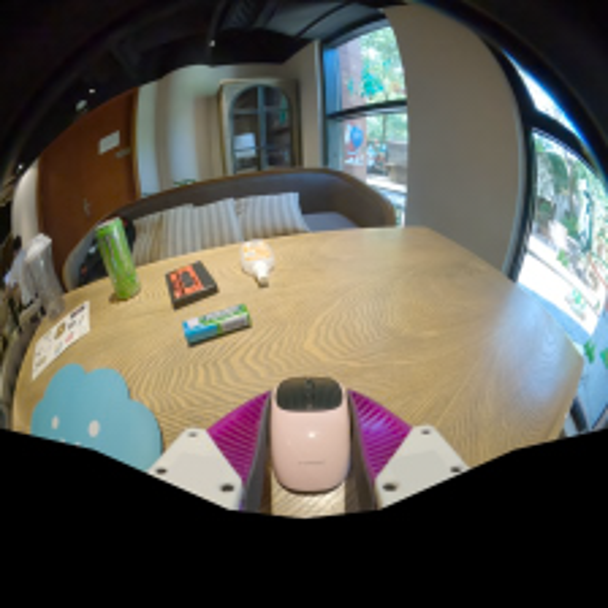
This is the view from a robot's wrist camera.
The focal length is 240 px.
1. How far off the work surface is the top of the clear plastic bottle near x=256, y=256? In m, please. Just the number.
0.025
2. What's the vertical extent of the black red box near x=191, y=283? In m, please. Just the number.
0.017
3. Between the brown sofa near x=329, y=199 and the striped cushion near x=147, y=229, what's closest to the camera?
striped cushion
